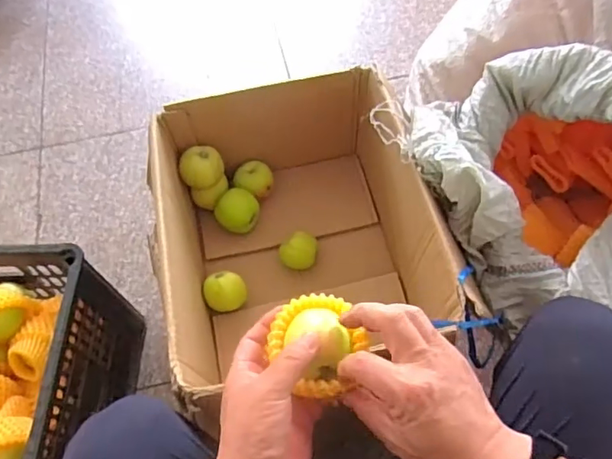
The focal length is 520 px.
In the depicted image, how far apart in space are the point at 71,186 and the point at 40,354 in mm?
560

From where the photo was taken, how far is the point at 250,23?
1455mm

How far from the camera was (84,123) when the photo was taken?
4.202ft

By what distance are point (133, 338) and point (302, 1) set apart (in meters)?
1.063

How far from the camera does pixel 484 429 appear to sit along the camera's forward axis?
38.1 cm

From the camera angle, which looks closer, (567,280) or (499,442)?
(499,442)

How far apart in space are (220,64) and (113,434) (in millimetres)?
1065

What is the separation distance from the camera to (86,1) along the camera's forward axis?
1523 millimetres

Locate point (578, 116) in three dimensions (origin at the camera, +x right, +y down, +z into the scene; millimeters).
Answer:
(335, -140, 642)

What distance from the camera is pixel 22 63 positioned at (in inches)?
55.15

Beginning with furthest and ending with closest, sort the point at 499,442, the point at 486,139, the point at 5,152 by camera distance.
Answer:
the point at 5,152 > the point at 486,139 > the point at 499,442

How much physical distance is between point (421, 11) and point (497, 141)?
0.887 meters

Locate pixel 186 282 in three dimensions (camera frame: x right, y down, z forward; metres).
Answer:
(-0.152, 0.067, 0.661)

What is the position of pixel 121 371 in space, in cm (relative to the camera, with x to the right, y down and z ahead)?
(-32.3, 24.9, 91.3)

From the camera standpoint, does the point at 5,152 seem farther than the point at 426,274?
Yes

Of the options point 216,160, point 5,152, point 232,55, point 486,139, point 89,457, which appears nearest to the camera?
point 89,457

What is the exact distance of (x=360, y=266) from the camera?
814 mm

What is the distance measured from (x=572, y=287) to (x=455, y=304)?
0.163m

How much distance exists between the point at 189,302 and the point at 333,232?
268 mm

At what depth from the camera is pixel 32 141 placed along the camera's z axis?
1255 millimetres

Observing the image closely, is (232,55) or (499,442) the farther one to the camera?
(232,55)

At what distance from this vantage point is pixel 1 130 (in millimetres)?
1283

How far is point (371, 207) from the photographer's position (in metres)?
0.840
